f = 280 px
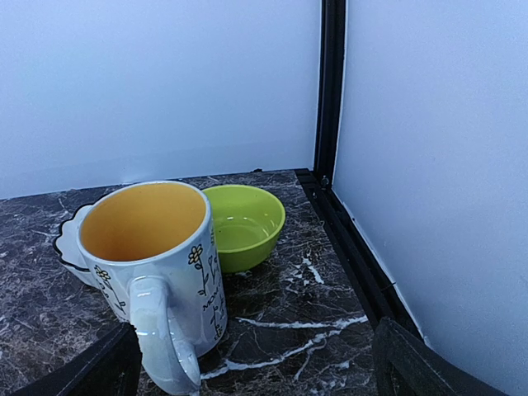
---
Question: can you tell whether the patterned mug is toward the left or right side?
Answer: left

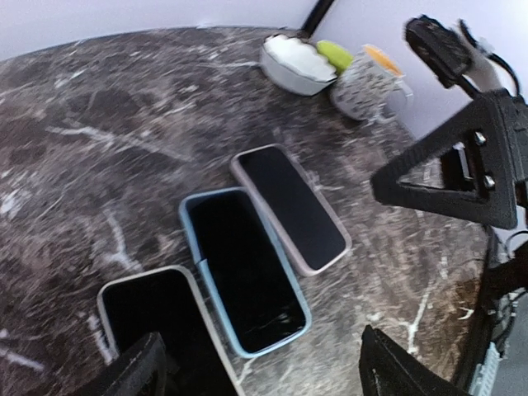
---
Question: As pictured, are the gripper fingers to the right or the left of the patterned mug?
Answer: left

